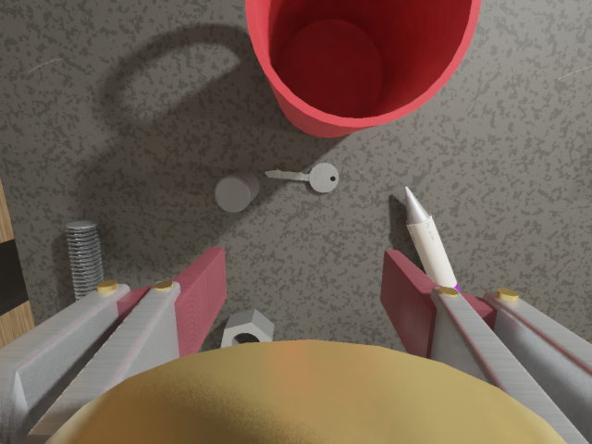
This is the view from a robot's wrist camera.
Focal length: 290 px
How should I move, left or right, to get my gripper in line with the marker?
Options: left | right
right
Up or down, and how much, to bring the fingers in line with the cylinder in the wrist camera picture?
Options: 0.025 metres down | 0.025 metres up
0.025 metres up
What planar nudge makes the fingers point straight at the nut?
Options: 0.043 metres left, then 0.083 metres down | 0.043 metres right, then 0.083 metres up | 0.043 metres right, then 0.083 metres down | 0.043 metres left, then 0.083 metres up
0.043 metres left, then 0.083 metres down
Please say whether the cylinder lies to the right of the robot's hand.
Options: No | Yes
No
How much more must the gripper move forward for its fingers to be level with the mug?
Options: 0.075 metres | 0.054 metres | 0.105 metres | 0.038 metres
0.105 metres
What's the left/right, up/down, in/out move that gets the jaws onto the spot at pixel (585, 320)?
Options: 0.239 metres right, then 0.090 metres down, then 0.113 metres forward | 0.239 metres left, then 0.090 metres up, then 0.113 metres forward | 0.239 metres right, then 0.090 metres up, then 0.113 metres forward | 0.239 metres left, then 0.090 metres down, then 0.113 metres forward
0.239 metres right, then 0.090 metres down, then 0.113 metres forward
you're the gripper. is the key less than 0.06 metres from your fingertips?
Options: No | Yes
No
